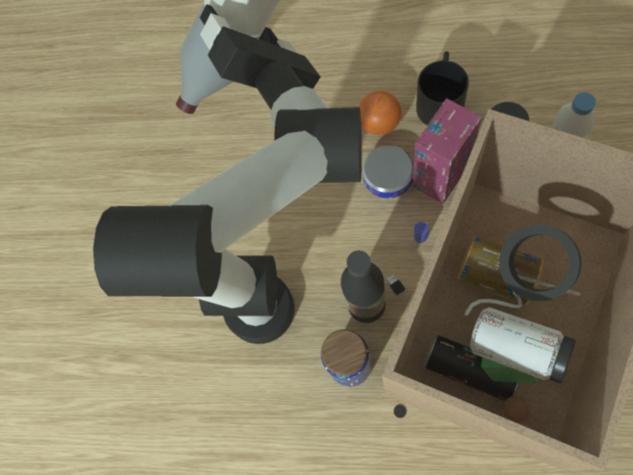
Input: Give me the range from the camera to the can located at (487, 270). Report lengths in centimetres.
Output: 93.3
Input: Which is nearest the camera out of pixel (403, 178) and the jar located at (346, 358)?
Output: jar located at (346, 358)
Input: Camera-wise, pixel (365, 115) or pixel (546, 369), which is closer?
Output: pixel (546, 369)
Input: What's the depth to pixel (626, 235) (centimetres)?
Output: 97.7
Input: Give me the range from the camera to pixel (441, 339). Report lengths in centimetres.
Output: 93.3
